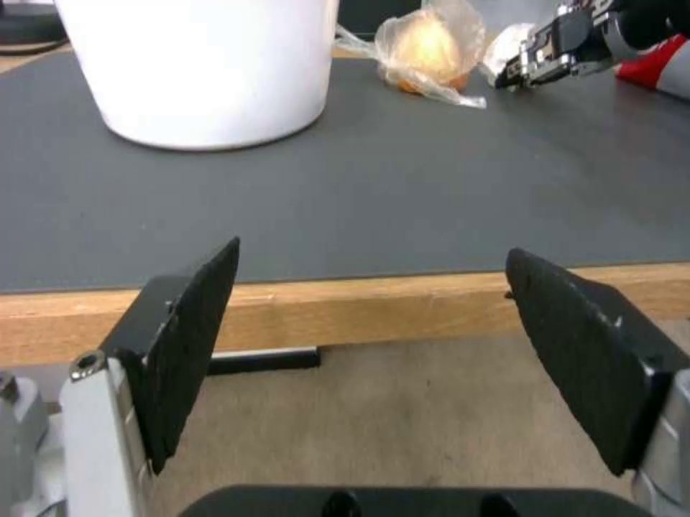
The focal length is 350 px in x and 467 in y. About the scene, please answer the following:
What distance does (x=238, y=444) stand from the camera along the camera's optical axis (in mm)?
961

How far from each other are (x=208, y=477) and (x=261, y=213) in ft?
2.900

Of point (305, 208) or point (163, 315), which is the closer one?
point (163, 315)

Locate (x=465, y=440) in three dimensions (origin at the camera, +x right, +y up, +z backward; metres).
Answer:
(0.342, -0.383, -0.980)

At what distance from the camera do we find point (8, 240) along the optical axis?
169mm

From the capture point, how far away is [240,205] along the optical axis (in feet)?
0.657

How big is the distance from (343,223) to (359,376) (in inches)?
38.84

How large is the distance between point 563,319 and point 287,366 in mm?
1099

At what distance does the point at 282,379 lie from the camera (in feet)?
3.660

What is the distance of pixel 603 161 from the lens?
26.9 cm

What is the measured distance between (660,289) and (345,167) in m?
0.183

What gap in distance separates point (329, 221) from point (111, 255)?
10.8 cm

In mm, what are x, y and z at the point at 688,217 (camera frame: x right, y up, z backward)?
(214, 20, -214)

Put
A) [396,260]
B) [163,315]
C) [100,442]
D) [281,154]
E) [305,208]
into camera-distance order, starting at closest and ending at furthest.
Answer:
[100,442], [163,315], [396,260], [305,208], [281,154]

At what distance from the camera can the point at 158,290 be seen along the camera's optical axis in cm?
9.3

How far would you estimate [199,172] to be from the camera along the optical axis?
22.6 centimetres

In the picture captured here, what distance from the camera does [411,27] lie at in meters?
0.361

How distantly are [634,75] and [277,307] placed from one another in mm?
541

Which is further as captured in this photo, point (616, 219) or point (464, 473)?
point (464, 473)

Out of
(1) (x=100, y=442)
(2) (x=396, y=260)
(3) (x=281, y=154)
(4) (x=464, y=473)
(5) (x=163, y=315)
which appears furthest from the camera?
(4) (x=464, y=473)

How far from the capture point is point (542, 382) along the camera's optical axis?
113.5cm

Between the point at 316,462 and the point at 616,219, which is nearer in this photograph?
the point at 616,219

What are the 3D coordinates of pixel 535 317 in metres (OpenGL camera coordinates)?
(0.059, -0.013, -0.108)
